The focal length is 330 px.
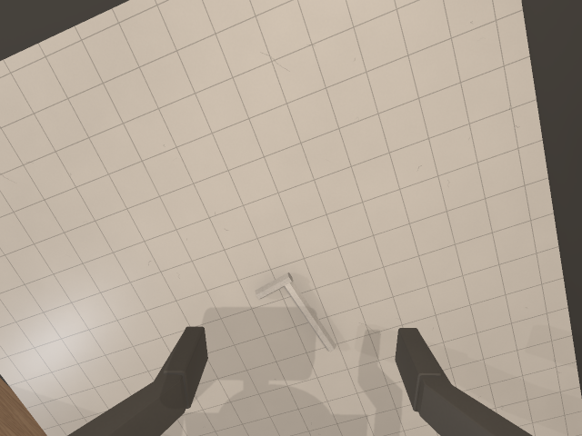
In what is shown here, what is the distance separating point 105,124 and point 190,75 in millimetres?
50

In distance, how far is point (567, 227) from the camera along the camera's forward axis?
0.581 feet

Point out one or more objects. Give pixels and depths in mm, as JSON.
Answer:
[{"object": "hex key", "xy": [300, 303], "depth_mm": 188}]

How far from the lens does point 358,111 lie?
16.1 centimetres

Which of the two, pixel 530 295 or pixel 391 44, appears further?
pixel 530 295

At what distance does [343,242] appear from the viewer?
0.597 feet

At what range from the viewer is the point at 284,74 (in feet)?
0.517

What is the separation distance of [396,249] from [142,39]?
0.165 metres

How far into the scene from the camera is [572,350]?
19.9 cm

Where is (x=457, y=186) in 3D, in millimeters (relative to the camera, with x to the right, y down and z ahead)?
(86, -16, 171)

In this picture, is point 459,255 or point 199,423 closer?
point 459,255

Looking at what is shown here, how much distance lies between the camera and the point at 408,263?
18.5cm

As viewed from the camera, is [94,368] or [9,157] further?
[94,368]

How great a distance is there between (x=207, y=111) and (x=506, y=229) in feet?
0.549

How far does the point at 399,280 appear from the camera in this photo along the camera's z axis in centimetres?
18.8

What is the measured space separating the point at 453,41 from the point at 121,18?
0.500 ft

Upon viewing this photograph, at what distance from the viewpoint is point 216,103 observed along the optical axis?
0.532ft

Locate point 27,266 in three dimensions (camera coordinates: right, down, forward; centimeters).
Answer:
(-15.2, 2.8, 19.2)
